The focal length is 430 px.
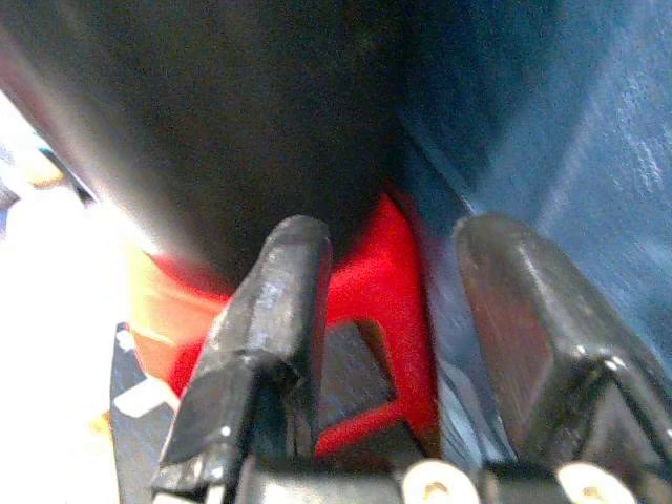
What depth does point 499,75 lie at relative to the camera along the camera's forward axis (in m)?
0.220

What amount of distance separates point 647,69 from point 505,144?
81mm

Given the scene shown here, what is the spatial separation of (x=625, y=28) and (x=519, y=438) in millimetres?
160

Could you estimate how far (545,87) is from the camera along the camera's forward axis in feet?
0.642

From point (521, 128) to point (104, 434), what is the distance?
1008 millimetres

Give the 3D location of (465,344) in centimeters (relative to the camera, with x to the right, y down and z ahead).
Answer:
(11.1, 8.9, 36.4)

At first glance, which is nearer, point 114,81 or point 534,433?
point 534,433

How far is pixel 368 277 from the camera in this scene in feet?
1.283

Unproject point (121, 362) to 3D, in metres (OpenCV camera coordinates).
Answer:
(-0.437, 0.245, 0.854)

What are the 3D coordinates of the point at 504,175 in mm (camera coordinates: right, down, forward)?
(95, -37, 240)

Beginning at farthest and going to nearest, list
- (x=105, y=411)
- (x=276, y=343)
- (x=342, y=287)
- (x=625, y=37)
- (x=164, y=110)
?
(x=105, y=411) > (x=342, y=287) > (x=164, y=110) > (x=625, y=37) > (x=276, y=343)

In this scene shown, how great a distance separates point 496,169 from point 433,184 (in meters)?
0.077

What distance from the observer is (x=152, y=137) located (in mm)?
221

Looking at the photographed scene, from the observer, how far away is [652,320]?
18.1 cm

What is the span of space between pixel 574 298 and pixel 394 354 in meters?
0.459

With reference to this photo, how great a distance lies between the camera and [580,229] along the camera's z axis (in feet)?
0.654

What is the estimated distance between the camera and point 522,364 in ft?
0.222

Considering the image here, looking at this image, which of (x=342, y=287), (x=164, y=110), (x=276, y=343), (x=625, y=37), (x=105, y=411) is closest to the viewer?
(x=276, y=343)

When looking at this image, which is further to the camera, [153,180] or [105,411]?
[105,411]

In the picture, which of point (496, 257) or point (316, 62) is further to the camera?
point (316, 62)

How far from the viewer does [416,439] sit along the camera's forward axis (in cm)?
69.9

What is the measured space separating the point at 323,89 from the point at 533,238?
7.08 inches

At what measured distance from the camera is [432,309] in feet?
1.350
